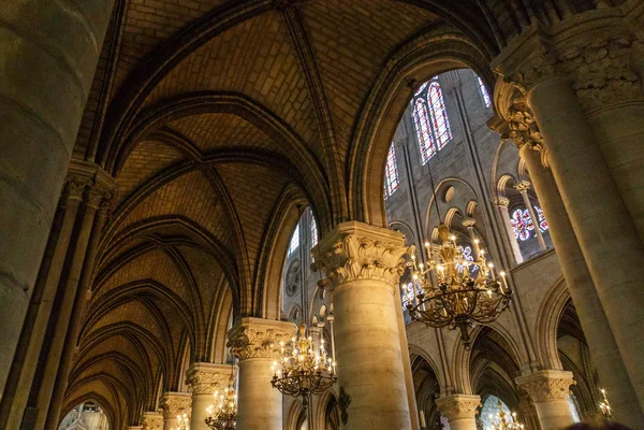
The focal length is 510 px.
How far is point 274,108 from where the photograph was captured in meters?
12.3

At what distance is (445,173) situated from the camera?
1823 centimetres

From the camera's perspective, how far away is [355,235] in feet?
33.5

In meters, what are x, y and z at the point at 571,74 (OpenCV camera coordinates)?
(2.79, -1.56, 5.75)

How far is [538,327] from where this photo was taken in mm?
13844

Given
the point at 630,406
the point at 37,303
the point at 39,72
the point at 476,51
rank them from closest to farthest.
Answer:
1. the point at 39,72
2. the point at 630,406
3. the point at 37,303
4. the point at 476,51

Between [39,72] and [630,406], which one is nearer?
[39,72]

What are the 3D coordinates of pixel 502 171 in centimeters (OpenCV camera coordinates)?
(562, -135, 1599)

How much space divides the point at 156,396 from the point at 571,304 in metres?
19.6

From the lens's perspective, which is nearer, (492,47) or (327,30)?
(492,47)

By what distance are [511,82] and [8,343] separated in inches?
237

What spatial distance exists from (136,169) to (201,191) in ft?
7.21

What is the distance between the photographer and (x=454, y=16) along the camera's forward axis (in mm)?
8180

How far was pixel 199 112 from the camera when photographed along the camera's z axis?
12.0 metres

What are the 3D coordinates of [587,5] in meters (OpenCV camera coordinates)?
(3.08, -2.42, 5.97)

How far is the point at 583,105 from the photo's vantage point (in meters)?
5.55

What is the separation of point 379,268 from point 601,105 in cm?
530

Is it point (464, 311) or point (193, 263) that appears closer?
point (464, 311)

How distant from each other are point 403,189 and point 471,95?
437 cm

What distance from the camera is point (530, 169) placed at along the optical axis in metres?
6.85

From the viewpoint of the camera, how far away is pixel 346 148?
37.7ft

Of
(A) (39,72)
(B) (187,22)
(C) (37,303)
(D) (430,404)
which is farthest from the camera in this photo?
(D) (430,404)

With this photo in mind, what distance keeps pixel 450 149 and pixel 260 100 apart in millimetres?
8613
